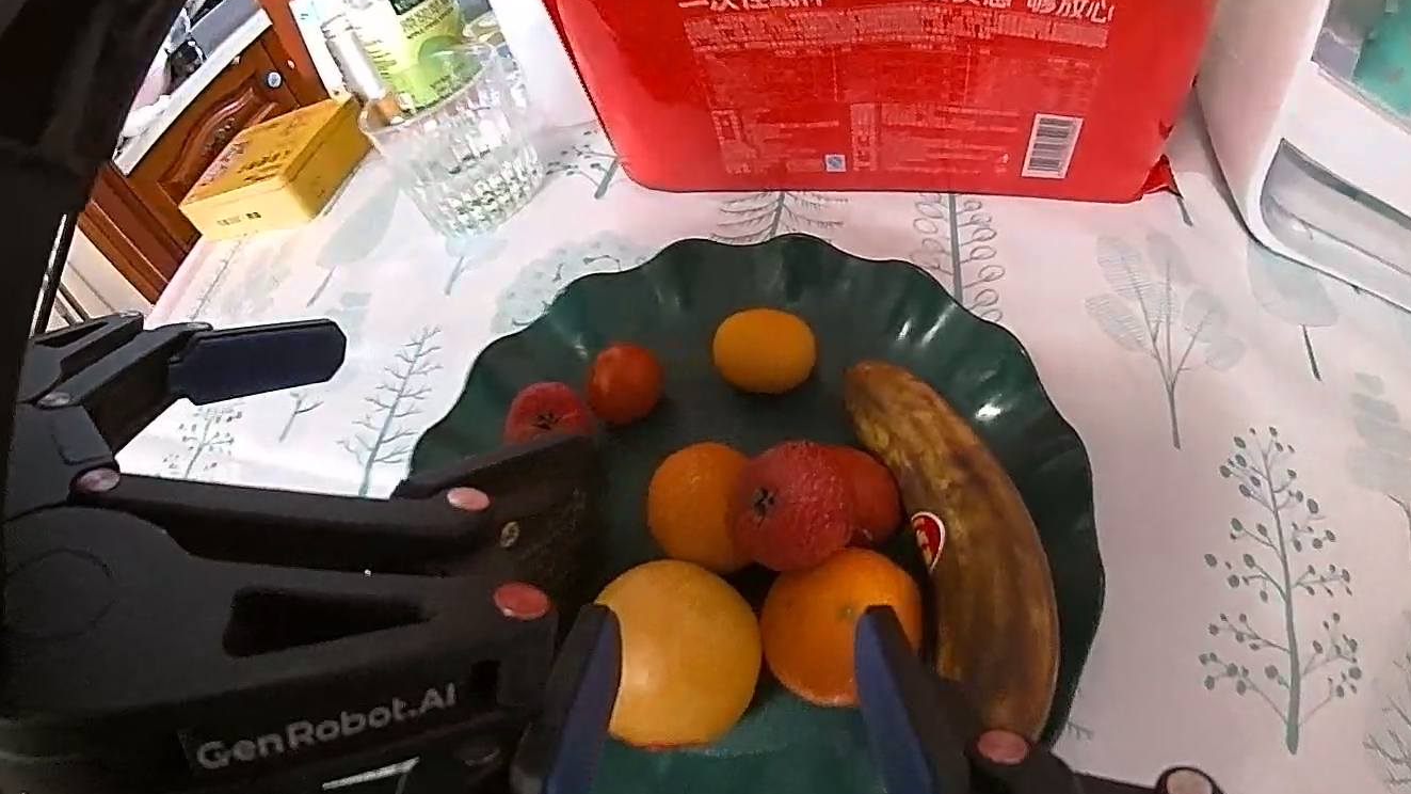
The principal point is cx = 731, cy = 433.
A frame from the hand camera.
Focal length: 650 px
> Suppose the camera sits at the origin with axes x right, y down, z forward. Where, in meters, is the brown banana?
0.067, 0.042, 0.154
